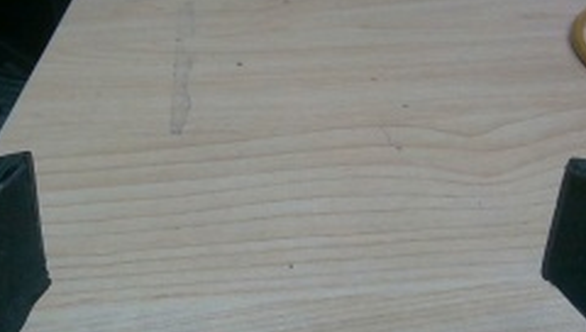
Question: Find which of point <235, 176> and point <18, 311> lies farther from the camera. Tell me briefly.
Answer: Point <235, 176>.

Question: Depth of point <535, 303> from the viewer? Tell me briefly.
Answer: It's 6.4 in away.

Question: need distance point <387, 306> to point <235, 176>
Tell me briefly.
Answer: Roughly 3.1 in in a straight line.

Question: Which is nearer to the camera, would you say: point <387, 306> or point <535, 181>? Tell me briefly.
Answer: That's point <387, 306>.

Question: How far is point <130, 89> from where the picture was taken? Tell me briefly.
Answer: 10.4 in, roughly.

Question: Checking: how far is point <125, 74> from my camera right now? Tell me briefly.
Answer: About 10.9 in from the camera.

